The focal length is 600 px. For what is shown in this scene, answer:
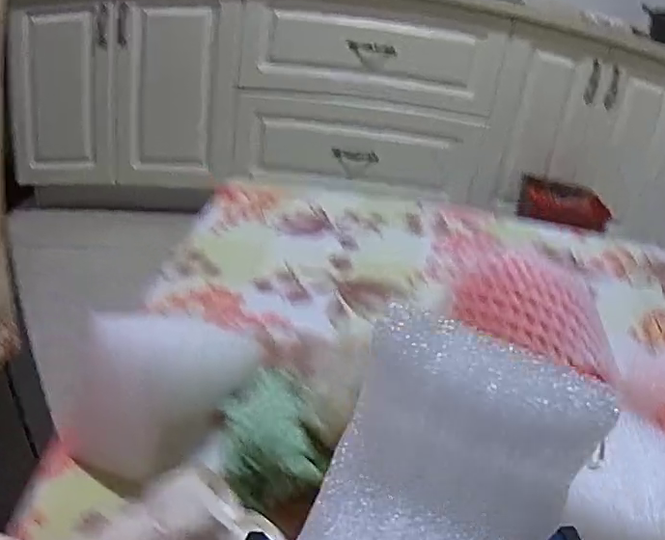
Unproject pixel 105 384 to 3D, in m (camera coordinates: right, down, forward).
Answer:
(-0.102, 0.047, 0.250)

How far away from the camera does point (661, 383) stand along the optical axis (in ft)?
0.908

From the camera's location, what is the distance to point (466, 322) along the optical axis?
0.316m

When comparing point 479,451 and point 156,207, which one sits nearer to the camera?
point 479,451

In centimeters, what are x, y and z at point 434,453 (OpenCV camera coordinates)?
(2.0, 3.6, 11.1)

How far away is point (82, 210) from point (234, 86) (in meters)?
0.670

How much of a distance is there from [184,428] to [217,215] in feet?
0.873

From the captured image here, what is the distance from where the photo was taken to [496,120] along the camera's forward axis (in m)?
1.668

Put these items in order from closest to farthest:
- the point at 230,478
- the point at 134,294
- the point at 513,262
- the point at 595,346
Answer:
the point at 230,478 < the point at 595,346 < the point at 513,262 < the point at 134,294

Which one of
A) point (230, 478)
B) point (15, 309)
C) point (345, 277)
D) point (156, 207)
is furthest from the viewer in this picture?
point (156, 207)

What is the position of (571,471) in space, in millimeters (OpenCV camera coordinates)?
(47, 39, 106)

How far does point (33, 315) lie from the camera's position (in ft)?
4.557

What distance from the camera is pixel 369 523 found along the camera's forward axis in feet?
0.352

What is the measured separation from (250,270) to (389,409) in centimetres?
31.7

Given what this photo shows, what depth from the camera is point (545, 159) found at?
5.599 feet

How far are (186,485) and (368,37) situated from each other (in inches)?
62.51

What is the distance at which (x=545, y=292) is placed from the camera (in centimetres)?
31.1

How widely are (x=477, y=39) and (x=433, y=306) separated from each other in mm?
1384

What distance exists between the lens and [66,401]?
1136 millimetres

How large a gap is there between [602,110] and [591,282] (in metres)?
1.375

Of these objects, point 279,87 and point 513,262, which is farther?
point 279,87

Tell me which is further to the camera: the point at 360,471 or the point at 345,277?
the point at 345,277

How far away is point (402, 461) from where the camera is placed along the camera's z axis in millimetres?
112
